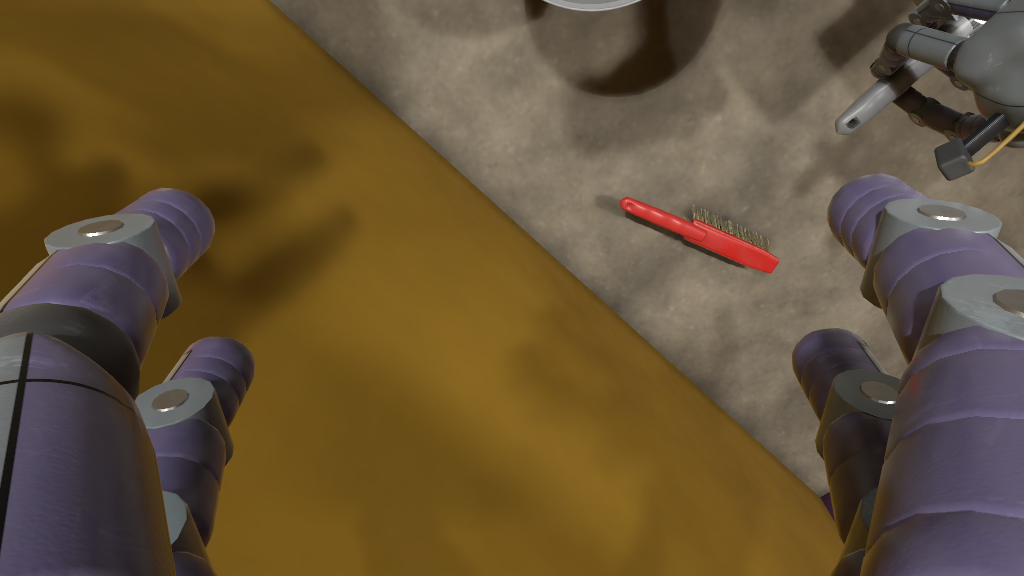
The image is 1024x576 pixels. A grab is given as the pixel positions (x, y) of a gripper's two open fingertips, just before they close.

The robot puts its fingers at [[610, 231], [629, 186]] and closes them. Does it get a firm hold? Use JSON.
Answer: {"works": false, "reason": "off_balance"}

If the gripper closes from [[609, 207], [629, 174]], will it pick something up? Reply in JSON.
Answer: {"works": false, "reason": "off_balance"}

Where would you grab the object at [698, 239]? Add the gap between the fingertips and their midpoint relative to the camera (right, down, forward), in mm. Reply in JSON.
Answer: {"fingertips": [[687, 243], [706, 213]], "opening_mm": 56, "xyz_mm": [291, -93, 889]}

